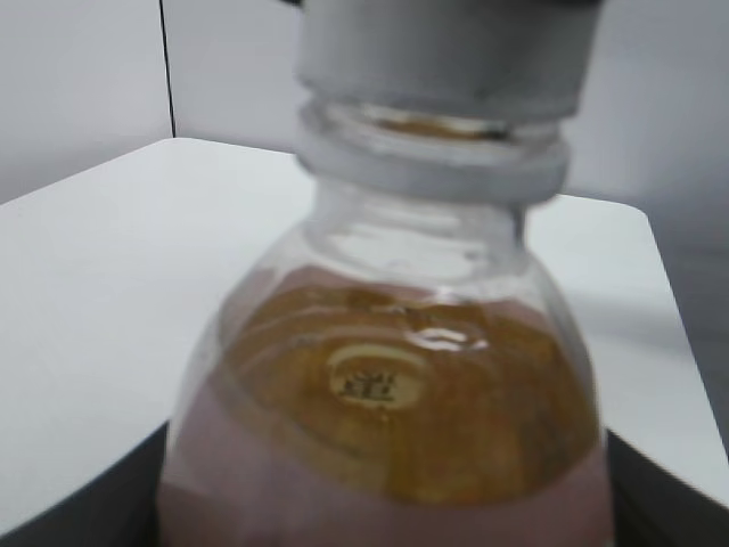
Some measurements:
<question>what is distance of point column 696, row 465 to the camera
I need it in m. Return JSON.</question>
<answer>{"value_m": 0.276}</answer>
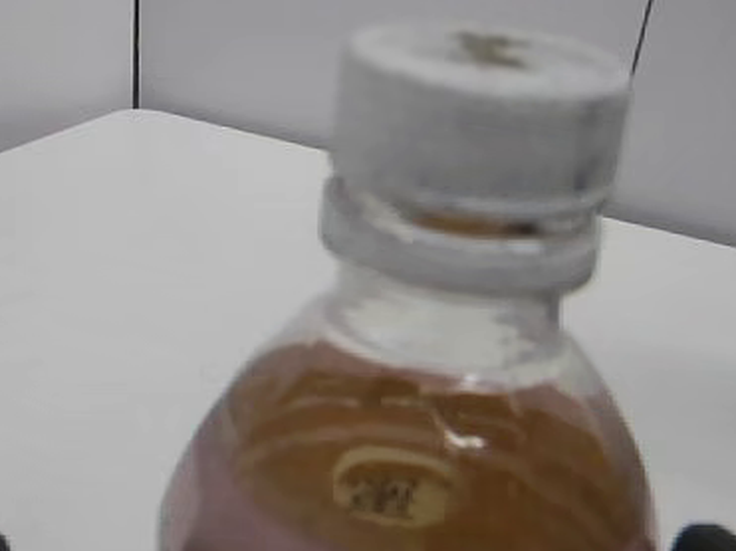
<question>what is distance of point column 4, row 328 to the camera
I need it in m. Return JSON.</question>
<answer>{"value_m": 0.451}</answer>
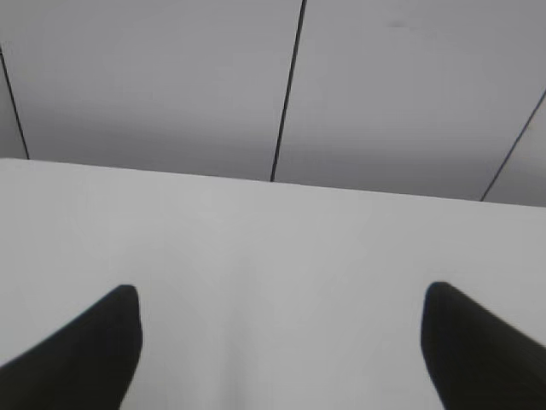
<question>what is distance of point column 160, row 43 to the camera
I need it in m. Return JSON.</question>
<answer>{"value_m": 0.570}</answer>
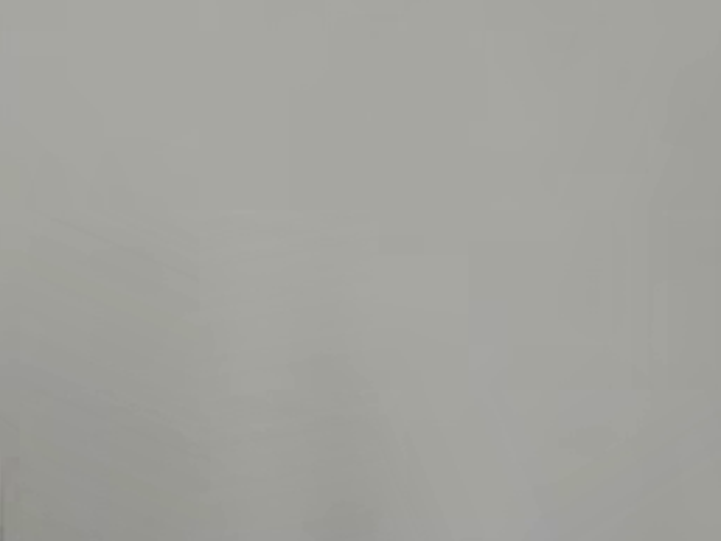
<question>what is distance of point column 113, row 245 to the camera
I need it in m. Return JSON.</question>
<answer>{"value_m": 0.485}</answer>
